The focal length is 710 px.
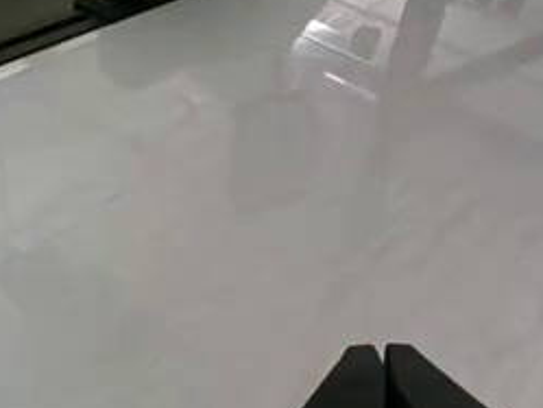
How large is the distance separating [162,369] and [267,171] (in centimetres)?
11.4

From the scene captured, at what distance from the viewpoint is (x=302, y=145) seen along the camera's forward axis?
12.86 inches

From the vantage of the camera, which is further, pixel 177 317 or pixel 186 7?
pixel 186 7

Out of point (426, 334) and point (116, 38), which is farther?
point (116, 38)

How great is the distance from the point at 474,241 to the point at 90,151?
0.537ft

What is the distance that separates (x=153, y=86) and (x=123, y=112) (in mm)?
29

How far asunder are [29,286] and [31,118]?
3.88 inches

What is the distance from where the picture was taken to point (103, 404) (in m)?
0.207

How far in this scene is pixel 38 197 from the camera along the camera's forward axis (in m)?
0.273

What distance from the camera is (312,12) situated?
44.1 cm

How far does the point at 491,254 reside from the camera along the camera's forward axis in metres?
0.288

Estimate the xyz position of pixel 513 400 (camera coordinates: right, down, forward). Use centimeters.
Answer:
(8.2, 6.6, 23.0)

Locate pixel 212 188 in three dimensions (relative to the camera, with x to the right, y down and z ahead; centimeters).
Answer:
(-2.4, -0.6, 29.3)

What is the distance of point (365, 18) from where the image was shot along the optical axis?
44.7 centimetres

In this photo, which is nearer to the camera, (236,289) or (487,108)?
(236,289)

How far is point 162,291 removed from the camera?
0.245m

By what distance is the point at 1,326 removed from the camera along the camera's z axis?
22.4cm

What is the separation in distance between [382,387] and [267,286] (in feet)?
0.556

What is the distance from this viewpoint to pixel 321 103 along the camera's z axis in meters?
0.359

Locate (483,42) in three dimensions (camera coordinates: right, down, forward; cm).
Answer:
(13.4, -10.1, 44.9)

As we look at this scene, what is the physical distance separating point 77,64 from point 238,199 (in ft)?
0.392
